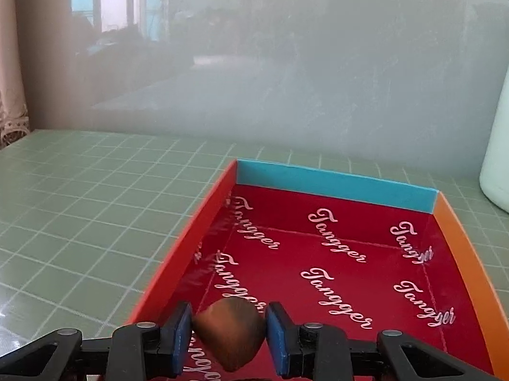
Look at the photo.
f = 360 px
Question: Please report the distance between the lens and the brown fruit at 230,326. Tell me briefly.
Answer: Somewhere near 12.5 centimetres.

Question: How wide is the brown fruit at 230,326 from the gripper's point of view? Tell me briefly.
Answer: Around 2.3 centimetres across.

